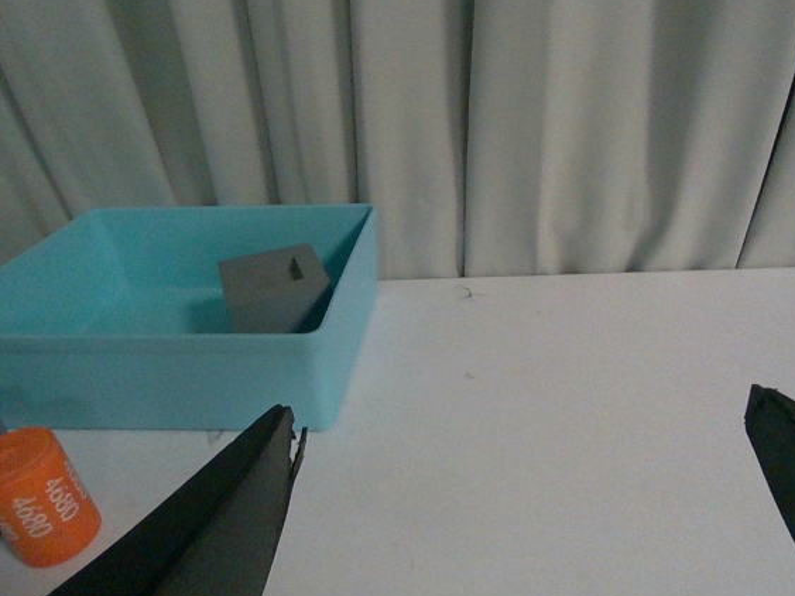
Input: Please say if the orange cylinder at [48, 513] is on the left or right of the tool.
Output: left
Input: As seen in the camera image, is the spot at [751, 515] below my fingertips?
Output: yes
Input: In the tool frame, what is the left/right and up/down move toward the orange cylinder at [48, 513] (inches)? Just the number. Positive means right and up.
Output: -10.1, -8.8
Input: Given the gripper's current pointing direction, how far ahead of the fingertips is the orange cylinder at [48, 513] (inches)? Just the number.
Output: 5.8
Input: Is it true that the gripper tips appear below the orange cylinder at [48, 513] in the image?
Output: no
